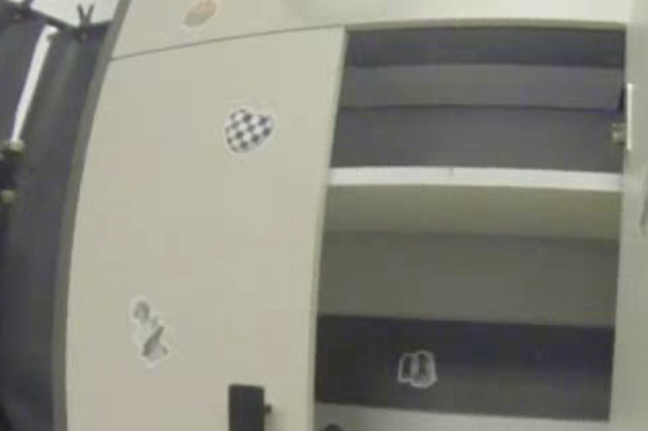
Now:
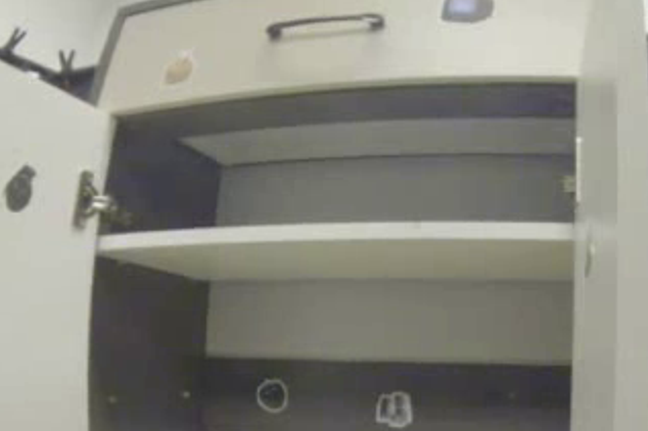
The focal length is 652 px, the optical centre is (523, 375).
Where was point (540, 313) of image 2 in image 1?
[575, 272]
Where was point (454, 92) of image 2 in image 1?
[495, 37]
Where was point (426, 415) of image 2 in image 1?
[450, 376]
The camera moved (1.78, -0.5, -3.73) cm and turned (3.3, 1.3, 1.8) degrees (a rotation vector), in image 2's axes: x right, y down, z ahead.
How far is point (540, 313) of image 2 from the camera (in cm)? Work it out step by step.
In image 1: (575, 272)
Lens distortion: too large to triangulate
Depth ~ 82.3 cm
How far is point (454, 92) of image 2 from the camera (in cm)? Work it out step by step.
In image 1: (495, 37)
Lens distortion: too large to triangulate
Depth ~ 54.9 cm
